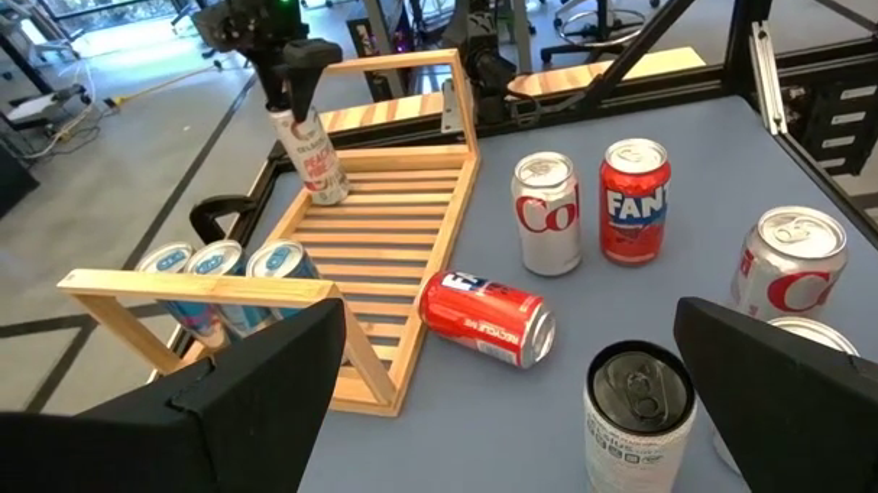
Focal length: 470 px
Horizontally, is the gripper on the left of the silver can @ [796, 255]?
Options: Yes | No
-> Yes
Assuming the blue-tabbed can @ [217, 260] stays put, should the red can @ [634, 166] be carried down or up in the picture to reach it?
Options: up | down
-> down
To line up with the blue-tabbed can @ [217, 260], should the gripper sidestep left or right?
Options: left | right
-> left
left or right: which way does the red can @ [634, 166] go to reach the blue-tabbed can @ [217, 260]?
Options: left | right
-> left
